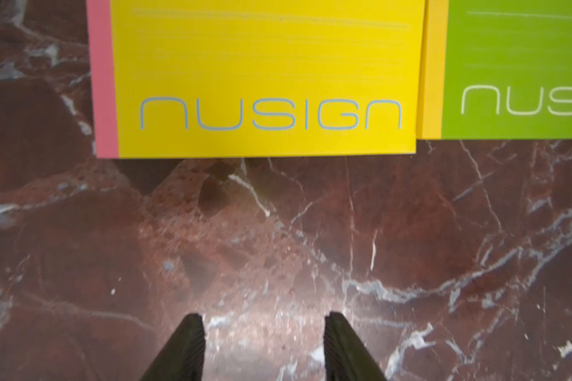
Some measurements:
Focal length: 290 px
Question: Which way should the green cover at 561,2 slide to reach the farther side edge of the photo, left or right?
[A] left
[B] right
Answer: A

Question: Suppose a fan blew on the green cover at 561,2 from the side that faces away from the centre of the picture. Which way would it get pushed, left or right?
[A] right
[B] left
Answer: B

